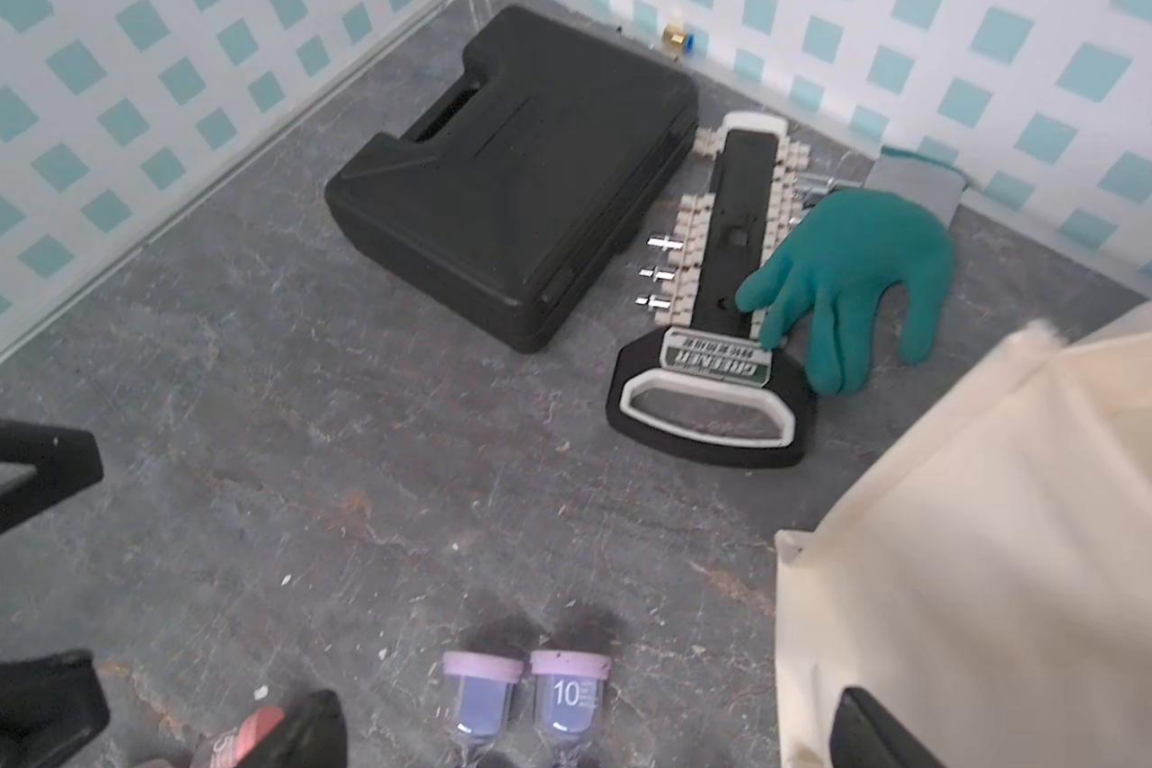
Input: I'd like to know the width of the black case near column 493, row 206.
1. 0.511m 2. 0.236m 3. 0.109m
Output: 2
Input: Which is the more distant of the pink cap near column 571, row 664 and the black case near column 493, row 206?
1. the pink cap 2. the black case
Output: 2
